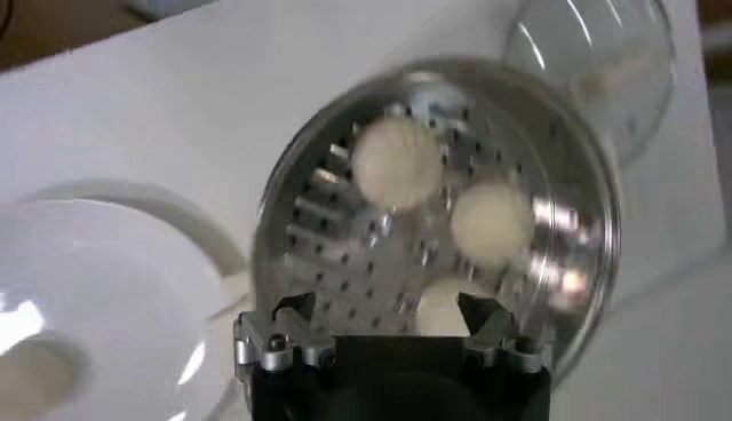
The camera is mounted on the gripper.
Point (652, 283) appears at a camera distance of 61.6cm.
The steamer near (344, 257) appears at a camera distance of 33.1cm.
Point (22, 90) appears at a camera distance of 37.2cm.
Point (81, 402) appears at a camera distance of 42.7cm.
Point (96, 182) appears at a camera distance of 40.1cm.
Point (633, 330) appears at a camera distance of 56.5cm.
